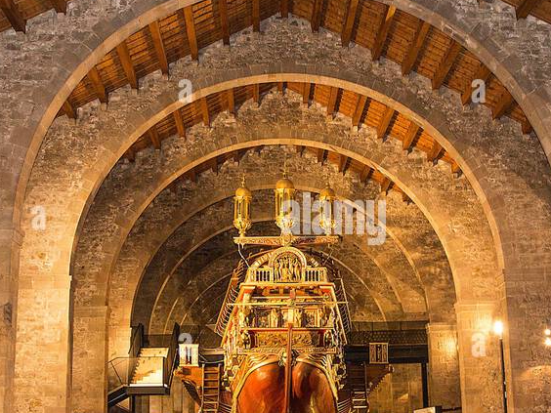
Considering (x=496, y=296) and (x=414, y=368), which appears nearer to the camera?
(x=496, y=296)

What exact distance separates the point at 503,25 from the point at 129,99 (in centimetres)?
804

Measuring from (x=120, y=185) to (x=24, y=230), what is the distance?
405cm

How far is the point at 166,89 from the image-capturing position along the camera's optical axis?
696 inches

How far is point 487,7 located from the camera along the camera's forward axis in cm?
1409

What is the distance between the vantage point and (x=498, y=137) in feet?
55.9

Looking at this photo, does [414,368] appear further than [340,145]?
Yes

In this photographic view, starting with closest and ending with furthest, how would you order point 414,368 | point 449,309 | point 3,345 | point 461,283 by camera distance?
point 3,345, point 461,283, point 449,309, point 414,368

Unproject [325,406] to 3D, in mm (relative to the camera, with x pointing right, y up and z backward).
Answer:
(1389, -5529, -21577)

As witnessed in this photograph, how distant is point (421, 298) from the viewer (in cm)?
2686

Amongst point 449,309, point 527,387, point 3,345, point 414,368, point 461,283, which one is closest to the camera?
point 3,345

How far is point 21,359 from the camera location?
1602cm

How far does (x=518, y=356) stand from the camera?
15.4 m

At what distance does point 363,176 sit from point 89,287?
29.5 feet

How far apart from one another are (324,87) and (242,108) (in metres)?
2.29

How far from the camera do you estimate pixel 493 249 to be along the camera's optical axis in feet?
64.4

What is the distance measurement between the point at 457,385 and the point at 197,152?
10.1 metres

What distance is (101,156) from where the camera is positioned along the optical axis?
17103 mm

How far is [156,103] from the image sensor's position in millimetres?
17564

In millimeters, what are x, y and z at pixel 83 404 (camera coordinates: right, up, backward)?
(-4450, -4630, -18599)

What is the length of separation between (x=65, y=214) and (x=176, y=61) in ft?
13.5

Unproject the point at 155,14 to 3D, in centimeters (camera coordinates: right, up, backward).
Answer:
(-205, 330, -1425)

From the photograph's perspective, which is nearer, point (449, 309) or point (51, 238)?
point (51, 238)
